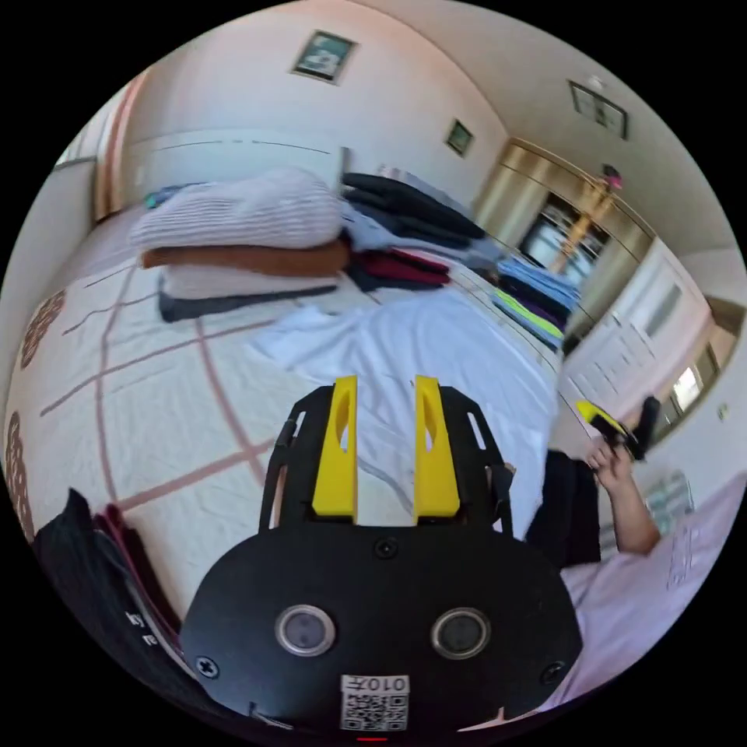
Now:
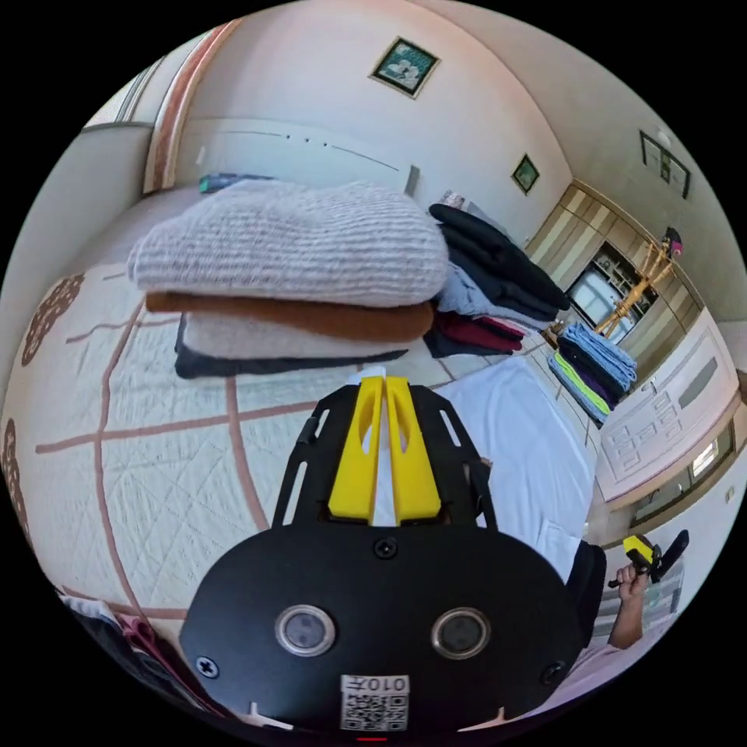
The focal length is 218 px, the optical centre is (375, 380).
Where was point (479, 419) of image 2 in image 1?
[405, 328]
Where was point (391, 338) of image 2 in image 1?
[313, 272]
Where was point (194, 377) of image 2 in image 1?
[172, 321]
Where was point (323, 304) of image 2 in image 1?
[255, 249]
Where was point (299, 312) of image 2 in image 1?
[240, 256]
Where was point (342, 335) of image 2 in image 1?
[274, 271]
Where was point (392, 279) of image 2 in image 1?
[298, 223]
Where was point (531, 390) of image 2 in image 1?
[466, 314]
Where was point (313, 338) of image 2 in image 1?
[253, 276]
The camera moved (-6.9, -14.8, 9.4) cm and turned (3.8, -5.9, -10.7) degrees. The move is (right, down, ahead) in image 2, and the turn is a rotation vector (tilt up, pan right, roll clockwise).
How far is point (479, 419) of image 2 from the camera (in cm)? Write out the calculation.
Match in image 1: (405, 328)
Lens distortion: too large to triangulate
Depth: about 41.5 cm
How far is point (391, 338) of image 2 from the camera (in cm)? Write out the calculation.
Match in image 1: (313, 272)
Lens distortion: too large to triangulate
Depth: about 35.0 cm
